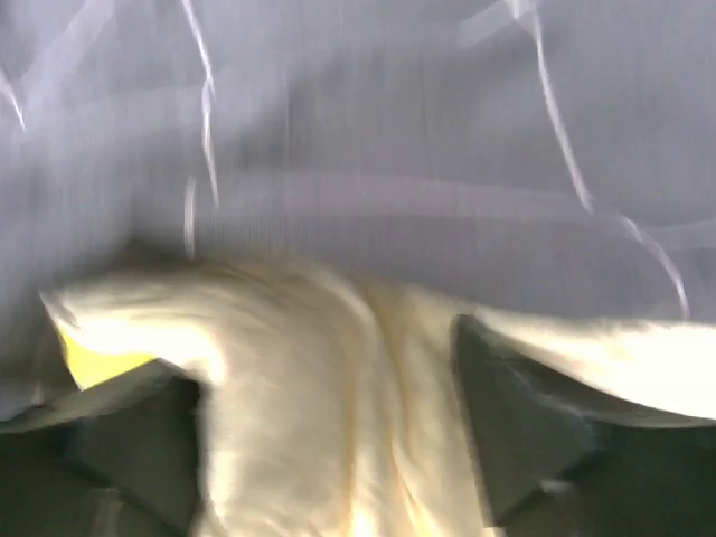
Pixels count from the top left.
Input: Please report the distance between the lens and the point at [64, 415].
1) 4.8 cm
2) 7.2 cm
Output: 2)
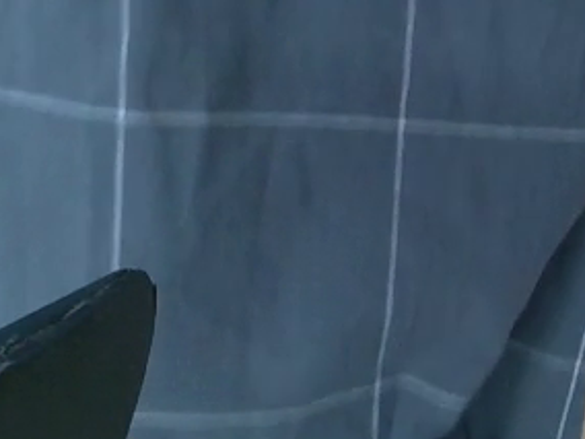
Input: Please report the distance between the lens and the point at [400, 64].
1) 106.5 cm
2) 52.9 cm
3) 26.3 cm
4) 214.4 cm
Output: 3)
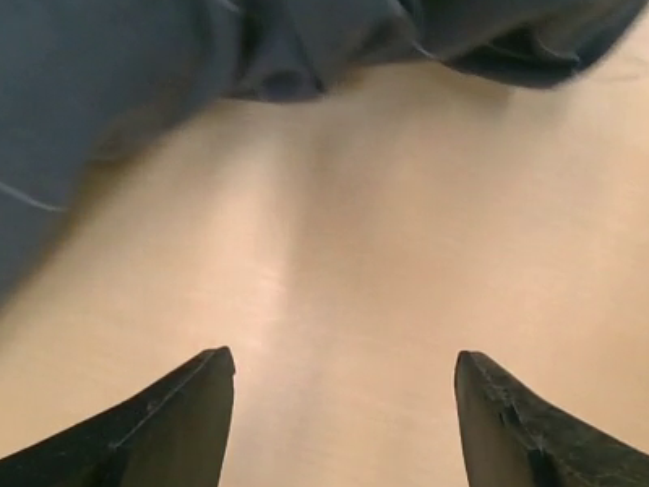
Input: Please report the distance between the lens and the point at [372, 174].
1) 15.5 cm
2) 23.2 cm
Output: 2)
